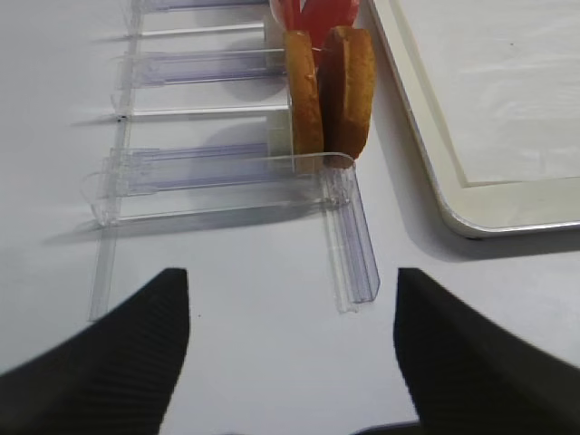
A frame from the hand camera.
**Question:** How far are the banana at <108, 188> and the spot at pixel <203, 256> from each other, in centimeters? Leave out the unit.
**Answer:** Not in the image

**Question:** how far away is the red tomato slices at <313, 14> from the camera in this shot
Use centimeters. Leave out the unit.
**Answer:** 37.5

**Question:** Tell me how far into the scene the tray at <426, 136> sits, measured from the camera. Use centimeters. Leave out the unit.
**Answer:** 36.4

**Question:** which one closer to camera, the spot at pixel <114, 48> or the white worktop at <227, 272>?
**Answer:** white worktop at <227, 272>

